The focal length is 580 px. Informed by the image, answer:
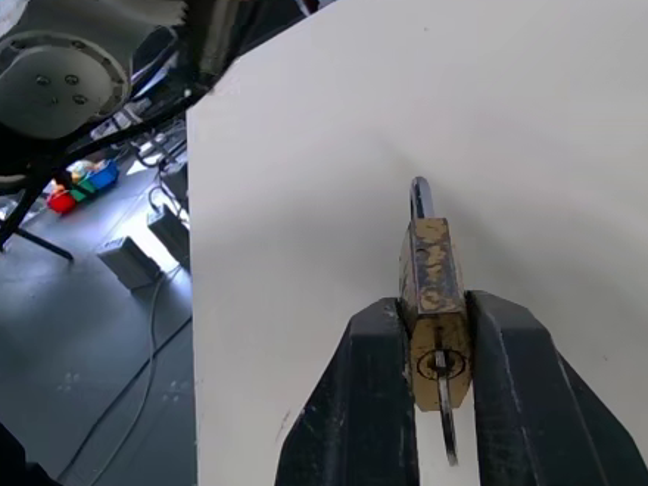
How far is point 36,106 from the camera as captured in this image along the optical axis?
0.26 metres

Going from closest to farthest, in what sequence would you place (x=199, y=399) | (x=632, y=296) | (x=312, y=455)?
(x=312, y=455)
(x=632, y=296)
(x=199, y=399)

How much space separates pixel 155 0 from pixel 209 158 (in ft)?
1.12

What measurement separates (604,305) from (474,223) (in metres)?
0.08

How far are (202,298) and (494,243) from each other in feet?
0.59

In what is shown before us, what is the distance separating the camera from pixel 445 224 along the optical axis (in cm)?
11.1

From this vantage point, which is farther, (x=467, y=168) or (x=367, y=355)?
(x=467, y=168)

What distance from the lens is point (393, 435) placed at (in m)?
0.06

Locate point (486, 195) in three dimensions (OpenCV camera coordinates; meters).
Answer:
(0.082, -0.024, 0.287)

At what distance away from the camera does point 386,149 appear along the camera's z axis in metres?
0.37

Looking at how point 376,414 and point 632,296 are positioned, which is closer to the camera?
point 376,414

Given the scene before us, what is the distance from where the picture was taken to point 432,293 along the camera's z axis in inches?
3.66

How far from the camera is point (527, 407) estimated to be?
0.212ft

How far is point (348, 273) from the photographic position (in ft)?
0.98

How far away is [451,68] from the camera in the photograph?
40.5 centimetres

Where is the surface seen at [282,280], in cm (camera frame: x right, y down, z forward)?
(-2.2, 2.1, 32.4)

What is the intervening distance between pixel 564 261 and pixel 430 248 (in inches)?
5.84

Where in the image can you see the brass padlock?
[433,277]
